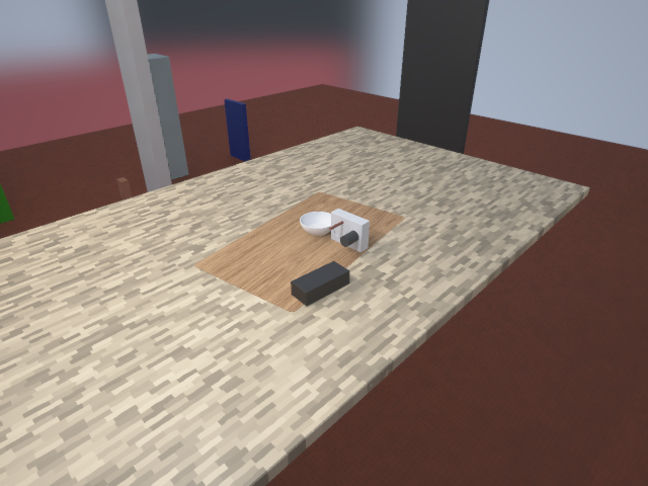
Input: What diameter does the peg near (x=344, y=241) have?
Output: 2.8 cm.
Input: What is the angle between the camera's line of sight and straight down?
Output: 59°.
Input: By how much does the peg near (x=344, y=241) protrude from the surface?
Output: 3.9 cm.
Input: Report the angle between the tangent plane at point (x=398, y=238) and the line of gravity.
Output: 90°.
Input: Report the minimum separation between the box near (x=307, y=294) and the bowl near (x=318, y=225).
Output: 15.7 cm.
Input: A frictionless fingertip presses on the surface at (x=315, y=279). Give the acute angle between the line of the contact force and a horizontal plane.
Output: 90°.
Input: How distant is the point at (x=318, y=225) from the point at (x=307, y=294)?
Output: 34.3 cm.
